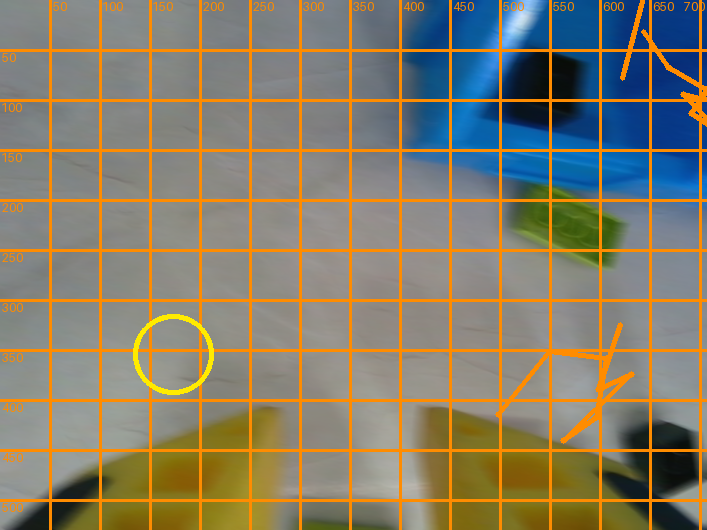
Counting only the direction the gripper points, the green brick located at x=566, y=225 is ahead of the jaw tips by 172 mm.
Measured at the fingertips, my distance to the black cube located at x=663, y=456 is 259 mm.
